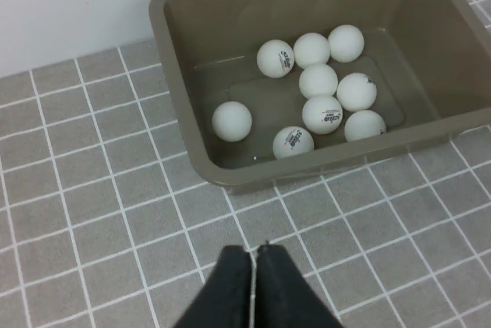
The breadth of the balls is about 1.6 inches.
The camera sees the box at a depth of 20.1 inches.
